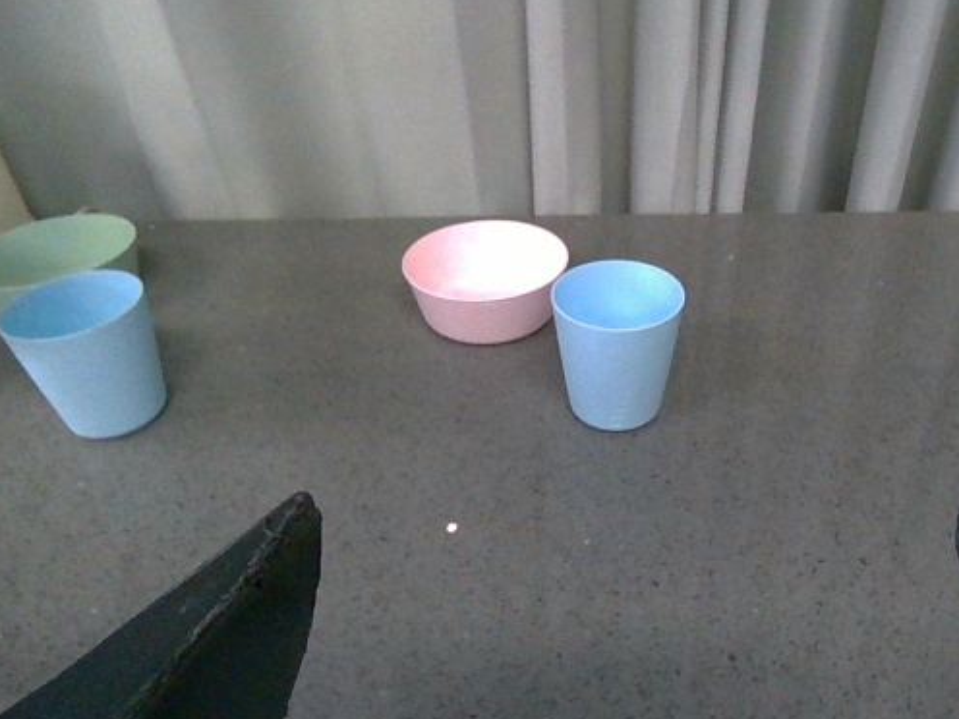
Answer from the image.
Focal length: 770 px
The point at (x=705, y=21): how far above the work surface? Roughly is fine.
17 cm.

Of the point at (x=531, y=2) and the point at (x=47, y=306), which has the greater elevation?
The point at (x=531, y=2).

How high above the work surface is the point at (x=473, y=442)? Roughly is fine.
0 cm.

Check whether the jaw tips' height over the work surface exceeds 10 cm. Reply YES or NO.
YES.

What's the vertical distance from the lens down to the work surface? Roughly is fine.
31 cm.

